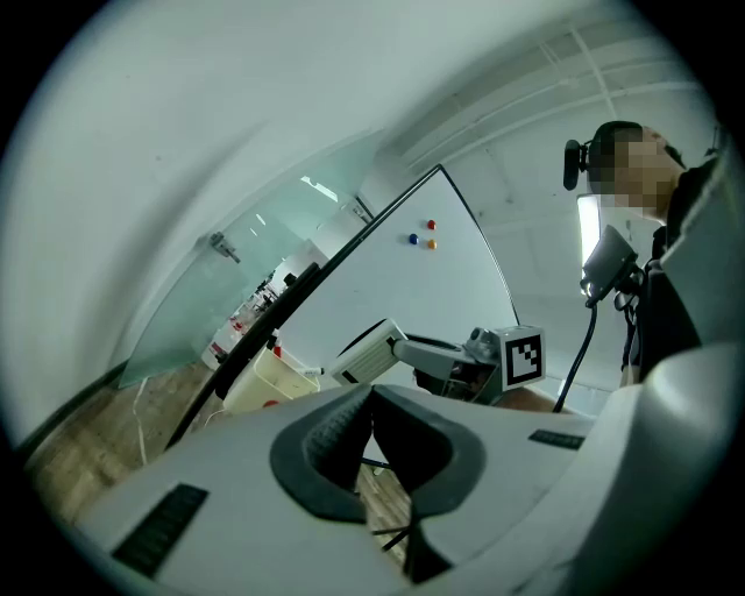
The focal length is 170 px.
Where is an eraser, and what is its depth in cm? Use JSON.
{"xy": [368, 353], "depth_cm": 21.6}
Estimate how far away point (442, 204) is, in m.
0.510
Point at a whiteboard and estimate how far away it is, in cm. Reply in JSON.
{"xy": [396, 285], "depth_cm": 42.4}
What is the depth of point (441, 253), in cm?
50.0
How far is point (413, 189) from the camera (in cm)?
45.7
